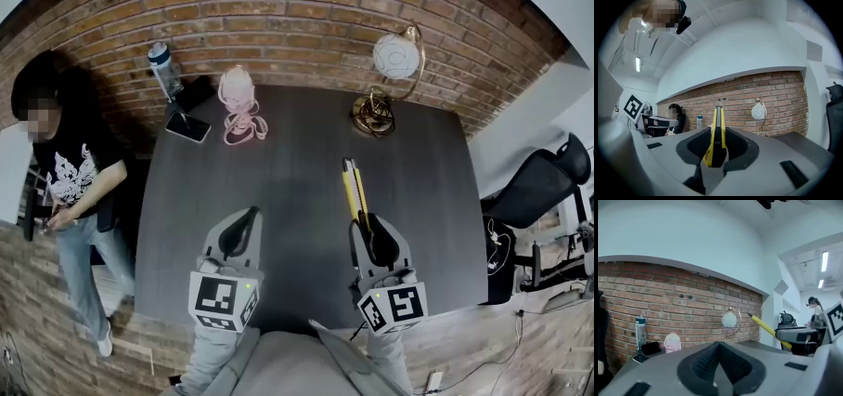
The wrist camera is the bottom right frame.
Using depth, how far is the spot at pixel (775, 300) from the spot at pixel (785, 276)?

Roughly 473 mm in a straight line.

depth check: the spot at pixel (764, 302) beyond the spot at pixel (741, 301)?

Yes

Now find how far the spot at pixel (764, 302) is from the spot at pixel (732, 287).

Best guess: 621 mm.

